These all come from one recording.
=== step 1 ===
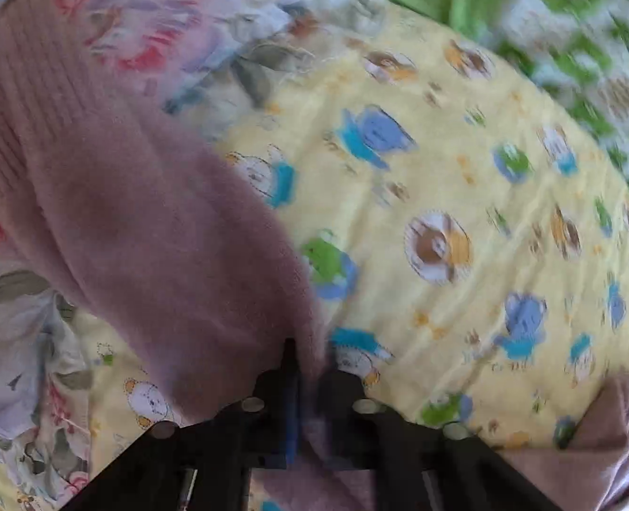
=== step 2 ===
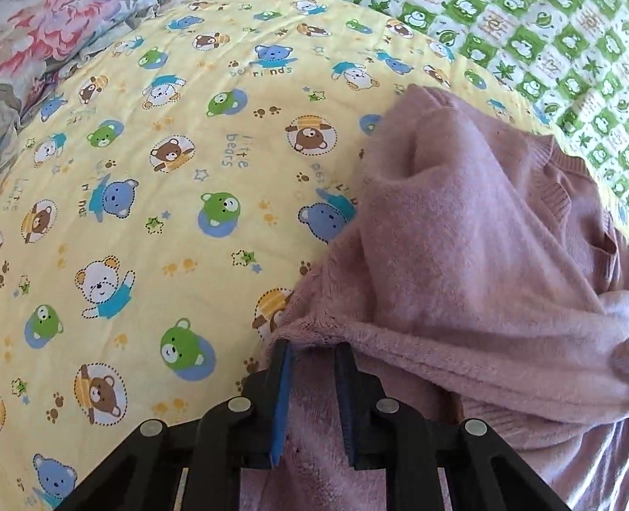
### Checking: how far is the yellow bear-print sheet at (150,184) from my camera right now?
6.1 inches

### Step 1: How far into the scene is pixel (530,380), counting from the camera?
4.5 inches

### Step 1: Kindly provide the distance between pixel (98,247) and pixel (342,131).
5.0 inches

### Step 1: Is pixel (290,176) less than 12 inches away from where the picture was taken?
yes

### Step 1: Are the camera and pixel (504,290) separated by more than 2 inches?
yes

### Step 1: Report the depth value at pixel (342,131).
5.3 inches

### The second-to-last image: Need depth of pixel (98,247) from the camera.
4.0 inches

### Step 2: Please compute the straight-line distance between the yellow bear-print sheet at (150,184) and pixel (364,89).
6.6 inches

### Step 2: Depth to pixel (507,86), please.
9.5 inches

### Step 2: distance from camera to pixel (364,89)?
7.8 inches

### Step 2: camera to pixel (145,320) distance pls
4.9 inches

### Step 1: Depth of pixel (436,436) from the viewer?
2.5 inches

